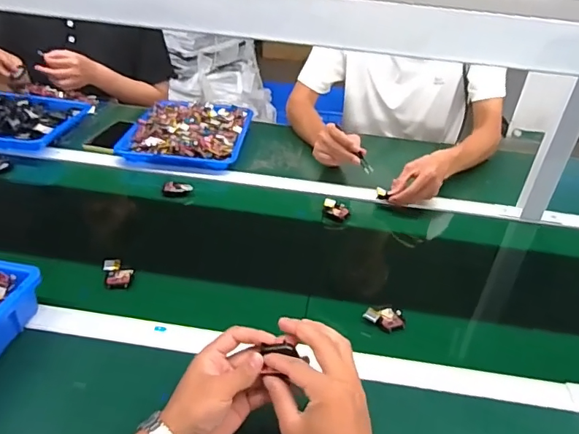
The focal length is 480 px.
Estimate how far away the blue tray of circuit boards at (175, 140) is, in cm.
108.1
